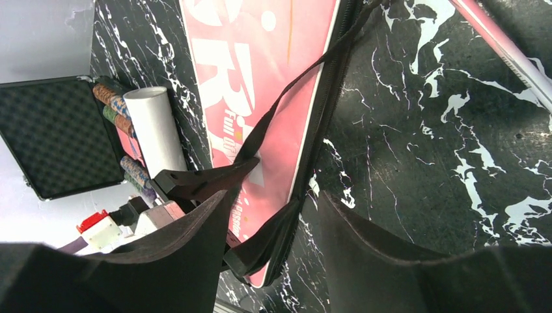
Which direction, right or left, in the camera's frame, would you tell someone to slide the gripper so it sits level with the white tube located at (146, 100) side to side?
left

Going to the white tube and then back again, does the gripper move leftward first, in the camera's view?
yes

